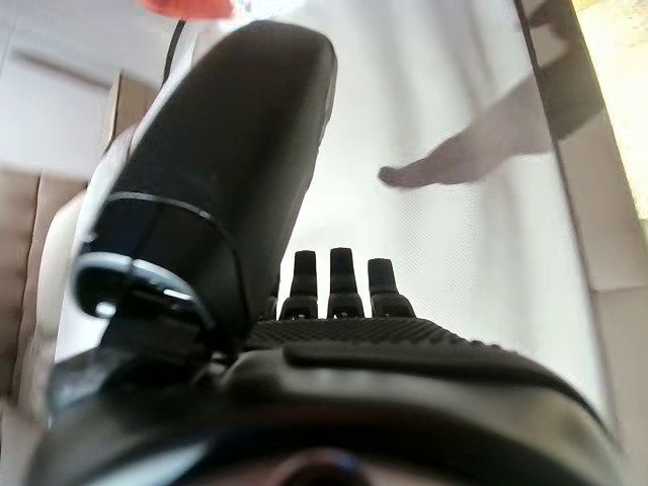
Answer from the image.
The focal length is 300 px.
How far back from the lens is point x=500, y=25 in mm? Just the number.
350
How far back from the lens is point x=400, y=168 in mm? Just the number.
298
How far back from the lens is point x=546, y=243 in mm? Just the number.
289
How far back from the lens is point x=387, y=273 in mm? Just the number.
140
